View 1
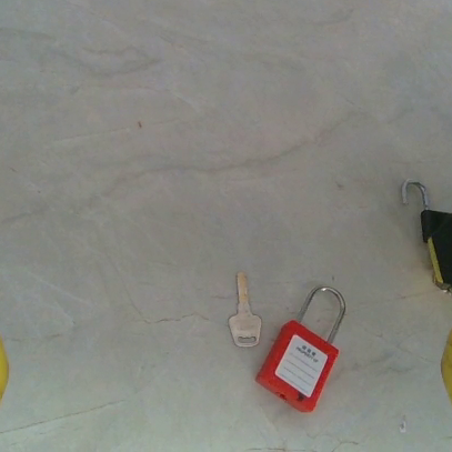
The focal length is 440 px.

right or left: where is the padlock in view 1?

right

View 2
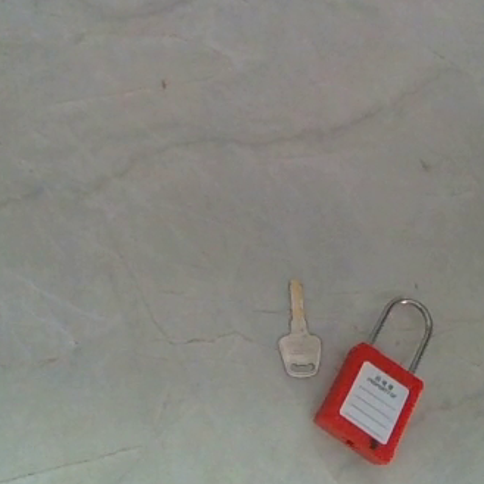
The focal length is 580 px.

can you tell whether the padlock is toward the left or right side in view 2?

right

